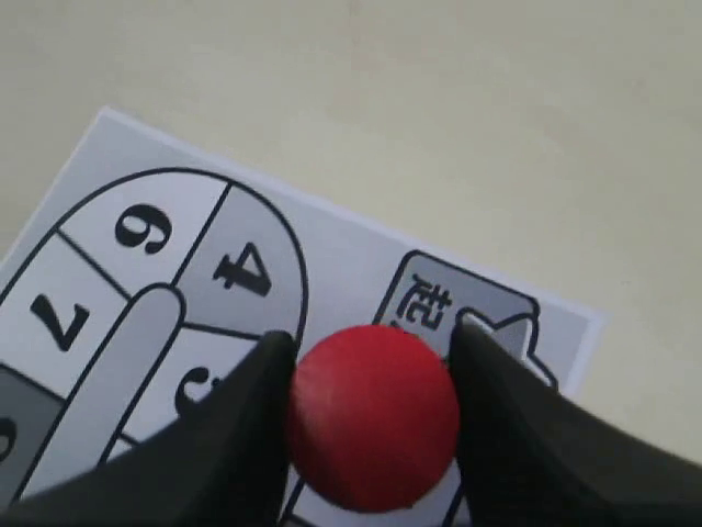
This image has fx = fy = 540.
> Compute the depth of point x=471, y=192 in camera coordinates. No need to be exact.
It's 194 millimetres away.
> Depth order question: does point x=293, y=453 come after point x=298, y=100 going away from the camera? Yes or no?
No
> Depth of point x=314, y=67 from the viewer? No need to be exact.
About 220 millimetres from the camera.
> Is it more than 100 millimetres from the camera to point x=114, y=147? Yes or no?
Yes
